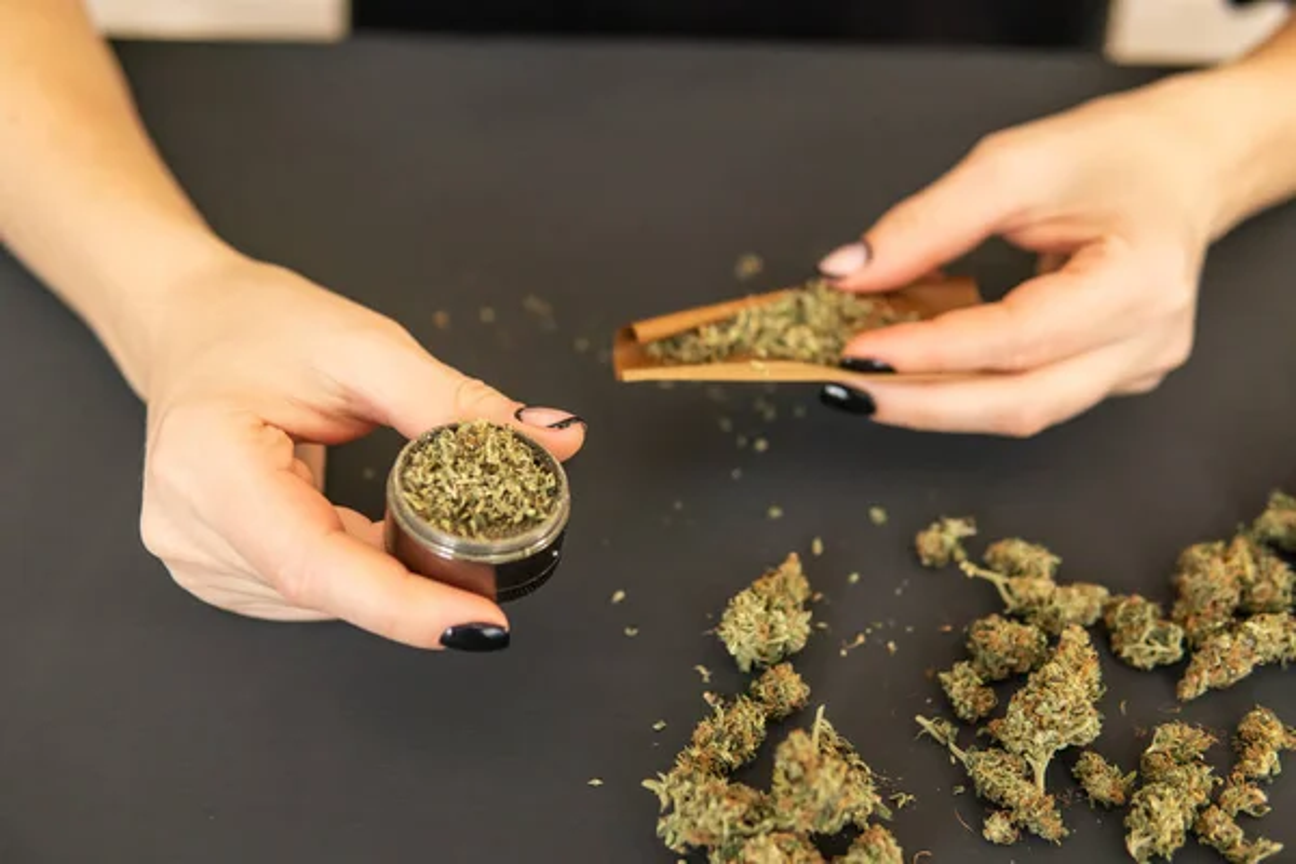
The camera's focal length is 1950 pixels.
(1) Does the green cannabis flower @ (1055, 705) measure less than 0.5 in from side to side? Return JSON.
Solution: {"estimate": false}
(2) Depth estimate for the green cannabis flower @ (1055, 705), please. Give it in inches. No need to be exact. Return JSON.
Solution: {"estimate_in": 21}
